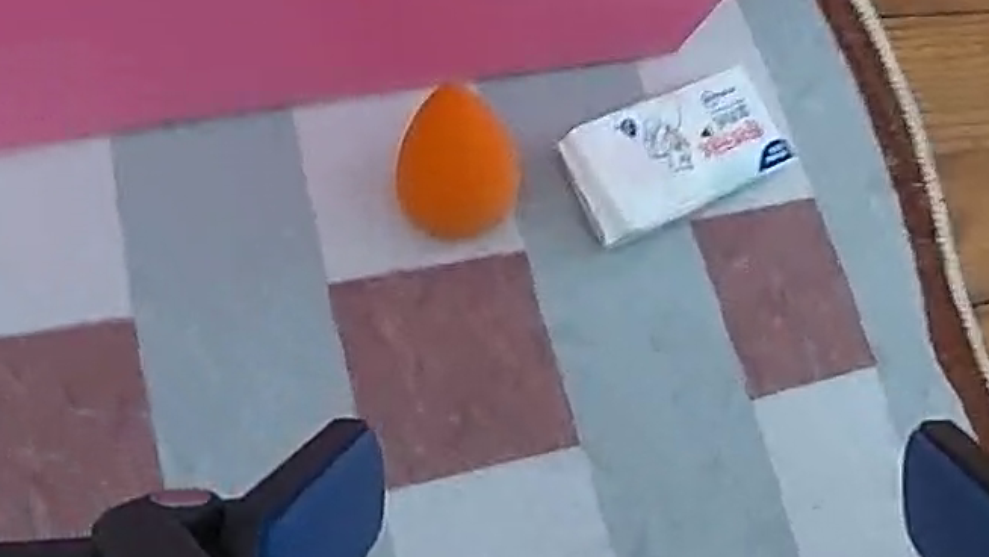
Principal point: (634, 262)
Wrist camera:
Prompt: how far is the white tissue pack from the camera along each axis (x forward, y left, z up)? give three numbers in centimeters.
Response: (40.3, -1.5, 1.6)

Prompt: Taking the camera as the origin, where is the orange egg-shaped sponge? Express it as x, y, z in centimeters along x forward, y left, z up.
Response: (35.5, 5.6, 1.2)

